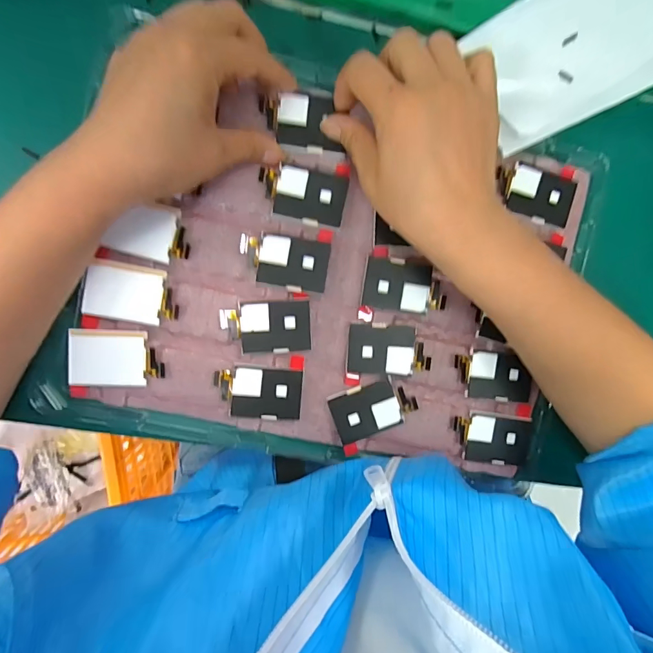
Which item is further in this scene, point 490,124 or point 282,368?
point 282,368

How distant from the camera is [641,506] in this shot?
9.01 inches

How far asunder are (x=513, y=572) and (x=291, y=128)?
27.2cm

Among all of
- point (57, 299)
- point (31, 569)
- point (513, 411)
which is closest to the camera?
point (31, 569)

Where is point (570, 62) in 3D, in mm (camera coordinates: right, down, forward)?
(164, -177, 280)

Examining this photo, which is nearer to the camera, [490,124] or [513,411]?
[490,124]

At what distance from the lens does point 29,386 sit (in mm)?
262

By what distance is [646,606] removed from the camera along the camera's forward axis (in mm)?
186

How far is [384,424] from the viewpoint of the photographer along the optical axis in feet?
0.938

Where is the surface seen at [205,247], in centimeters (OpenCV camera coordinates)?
(-7.9, -5.1, 27.0)

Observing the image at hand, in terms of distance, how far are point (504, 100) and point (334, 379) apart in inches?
8.52

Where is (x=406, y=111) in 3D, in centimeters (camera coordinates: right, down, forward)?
(4.0, -10.8, 20.9)

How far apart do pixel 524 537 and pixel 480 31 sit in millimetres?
301

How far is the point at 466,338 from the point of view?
0.974 ft

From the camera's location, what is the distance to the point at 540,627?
15.6cm

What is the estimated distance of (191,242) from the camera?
10.52 inches

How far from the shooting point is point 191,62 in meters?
0.195

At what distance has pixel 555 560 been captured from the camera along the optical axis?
17.4 centimetres

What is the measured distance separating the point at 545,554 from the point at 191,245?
0.254 meters

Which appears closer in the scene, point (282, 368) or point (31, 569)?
point (31, 569)

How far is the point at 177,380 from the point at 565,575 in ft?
0.766

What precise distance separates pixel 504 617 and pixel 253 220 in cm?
25.0

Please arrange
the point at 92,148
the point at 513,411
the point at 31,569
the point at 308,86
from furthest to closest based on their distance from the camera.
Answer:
the point at 513,411 → the point at 308,86 → the point at 92,148 → the point at 31,569
